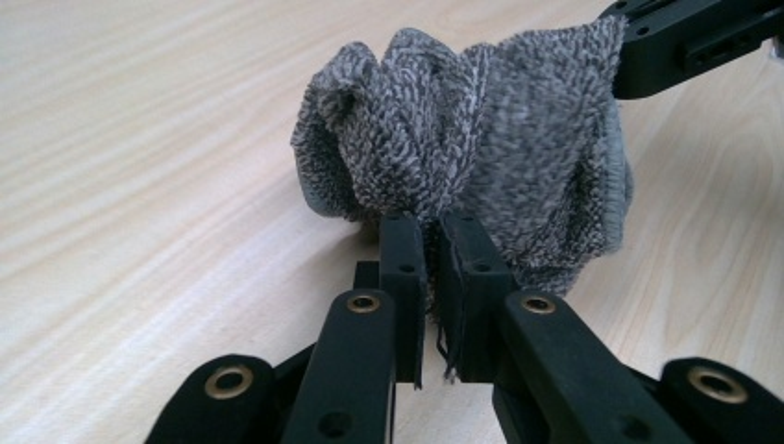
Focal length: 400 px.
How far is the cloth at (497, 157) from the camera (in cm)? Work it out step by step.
True span ≈ 9.9 cm
Edges: (297, 162), (624, 154)
Apparent span = √((624 − 297)² + (162 − 154)²) = 327 px
Depth = focal length × true span / apparent span = 400 × 9.9 / 327 = 12.1 cm
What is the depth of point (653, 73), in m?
0.122
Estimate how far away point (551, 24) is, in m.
0.296
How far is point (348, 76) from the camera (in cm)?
9.4
